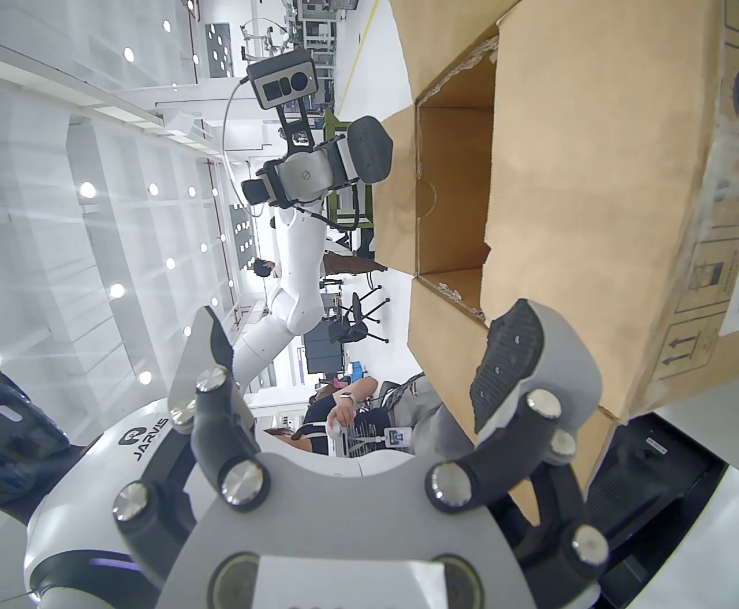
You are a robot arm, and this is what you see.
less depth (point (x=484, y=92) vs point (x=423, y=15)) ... point (x=423, y=15)
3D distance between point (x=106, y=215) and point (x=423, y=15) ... 541.9 cm
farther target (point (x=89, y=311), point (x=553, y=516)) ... point (x=89, y=311)
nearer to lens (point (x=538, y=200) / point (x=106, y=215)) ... point (x=538, y=200)
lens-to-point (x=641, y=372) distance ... 12.0 cm
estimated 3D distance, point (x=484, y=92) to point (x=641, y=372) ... 37.7 cm
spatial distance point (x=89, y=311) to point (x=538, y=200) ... 525.8 cm
